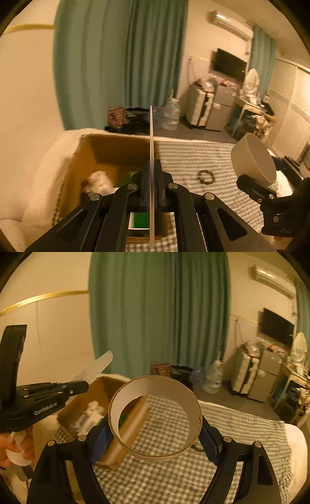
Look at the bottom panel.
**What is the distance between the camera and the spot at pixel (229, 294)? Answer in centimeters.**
114.8 cm.

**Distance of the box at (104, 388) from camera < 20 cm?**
No.

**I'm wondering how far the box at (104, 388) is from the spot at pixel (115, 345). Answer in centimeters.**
50.6 cm.

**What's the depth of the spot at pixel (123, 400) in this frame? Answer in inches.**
4.5 in.

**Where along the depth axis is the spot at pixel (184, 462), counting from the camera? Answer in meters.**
0.301 m.

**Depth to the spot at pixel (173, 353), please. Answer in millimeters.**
2038 mm.

